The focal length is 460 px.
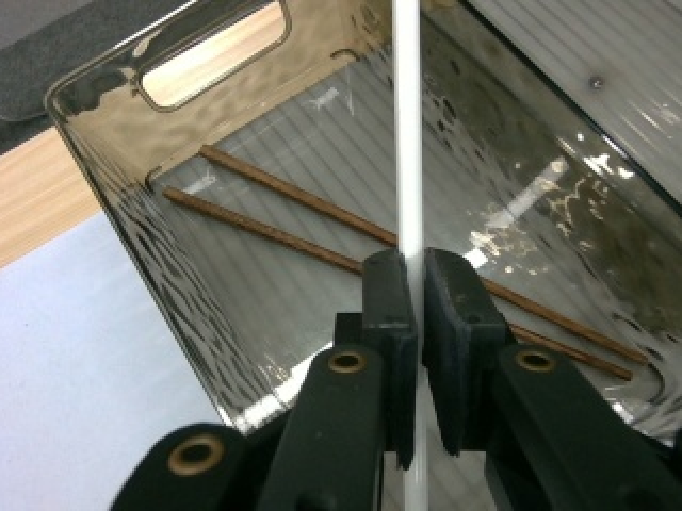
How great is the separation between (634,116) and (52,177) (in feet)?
1.136

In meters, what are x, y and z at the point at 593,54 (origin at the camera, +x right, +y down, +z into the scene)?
(0.148, -0.118, 0.258)

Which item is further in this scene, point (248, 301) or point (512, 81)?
point (248, 301)

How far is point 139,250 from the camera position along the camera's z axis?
0.181 meters

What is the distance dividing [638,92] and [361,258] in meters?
0.181

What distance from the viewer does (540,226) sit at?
0.219 m

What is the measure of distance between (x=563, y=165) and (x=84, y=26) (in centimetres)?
147.2

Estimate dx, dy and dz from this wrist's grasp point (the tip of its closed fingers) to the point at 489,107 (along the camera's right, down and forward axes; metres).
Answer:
(0.046, -0.072, 0.083)

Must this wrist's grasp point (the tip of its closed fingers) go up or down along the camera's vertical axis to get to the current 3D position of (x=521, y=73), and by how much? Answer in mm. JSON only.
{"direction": "up", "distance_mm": 80}

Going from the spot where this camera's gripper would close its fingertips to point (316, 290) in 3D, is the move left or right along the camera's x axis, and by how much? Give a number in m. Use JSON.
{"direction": "left", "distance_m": 0.030}

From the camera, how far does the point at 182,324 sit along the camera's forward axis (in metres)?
0.168

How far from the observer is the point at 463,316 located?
0.077 metres

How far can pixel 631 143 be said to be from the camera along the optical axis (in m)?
0.236

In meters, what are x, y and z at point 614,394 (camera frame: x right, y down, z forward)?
(0.124, 0.063, 0.199)

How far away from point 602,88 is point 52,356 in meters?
0.329

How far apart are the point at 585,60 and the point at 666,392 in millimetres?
186

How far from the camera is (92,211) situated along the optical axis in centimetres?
28.2

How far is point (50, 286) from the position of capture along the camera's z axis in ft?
0.852

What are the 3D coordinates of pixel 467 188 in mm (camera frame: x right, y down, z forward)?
(68, -36, 241)

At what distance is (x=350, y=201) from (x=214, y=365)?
11.6 cm

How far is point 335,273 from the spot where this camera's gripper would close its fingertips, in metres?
0.127

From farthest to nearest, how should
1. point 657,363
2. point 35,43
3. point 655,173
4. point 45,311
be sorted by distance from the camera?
point 35,43, point 45,311, point 655,173, point 657,363

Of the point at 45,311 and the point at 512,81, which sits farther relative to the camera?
the point at 45,311

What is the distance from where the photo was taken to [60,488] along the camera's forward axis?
22.3cm

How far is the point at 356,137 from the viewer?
0.263m

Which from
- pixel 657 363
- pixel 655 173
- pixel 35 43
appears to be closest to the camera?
pixel 657 363

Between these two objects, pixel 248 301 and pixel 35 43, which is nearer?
pixel 248 301
